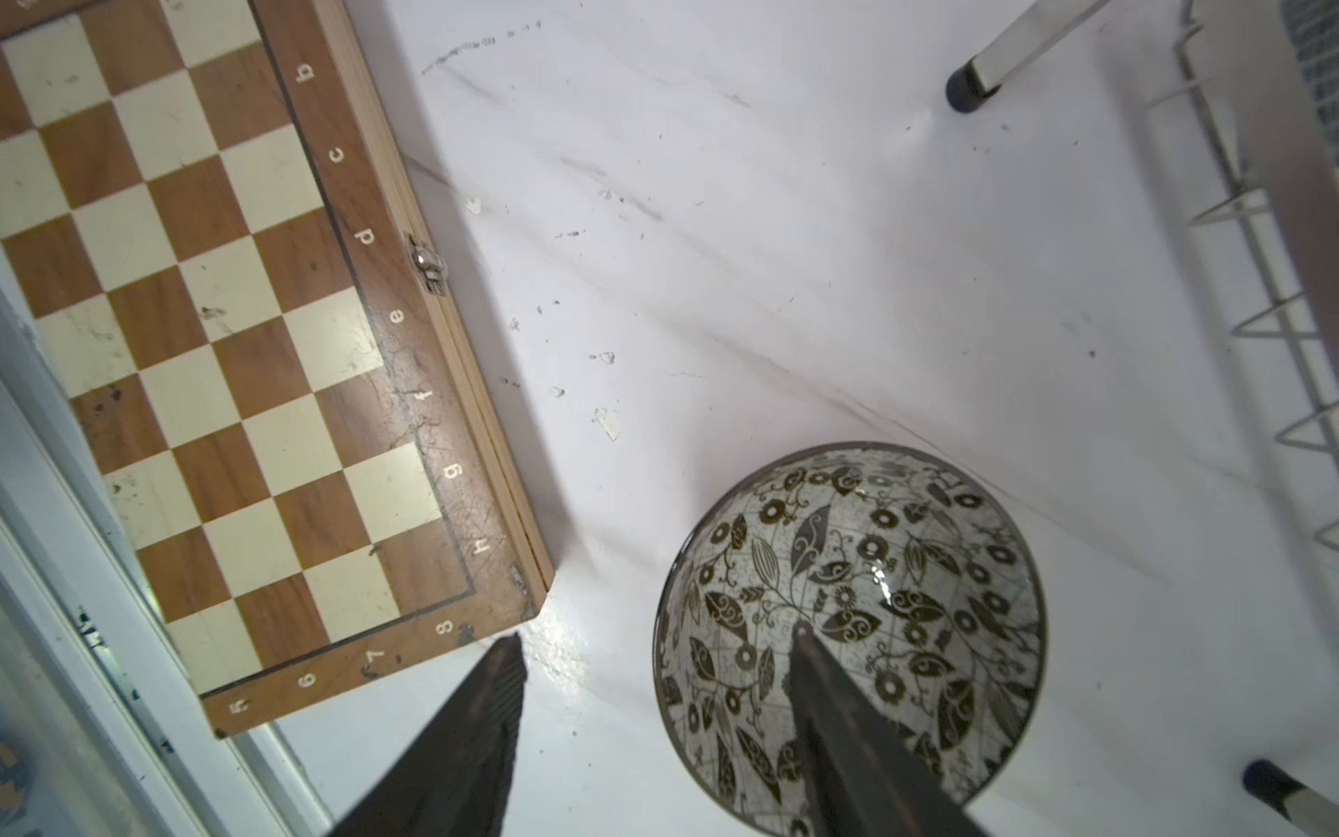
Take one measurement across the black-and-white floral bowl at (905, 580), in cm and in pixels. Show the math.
True size ~ 11.9 cm
Edges: (652, 679), (1043, 590)
Size in the image = sqrt((1043 - 652)**2 + (679 - 590)**2) = 401 px
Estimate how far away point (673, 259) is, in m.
0.185
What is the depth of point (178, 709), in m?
0.192
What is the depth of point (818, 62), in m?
0.182
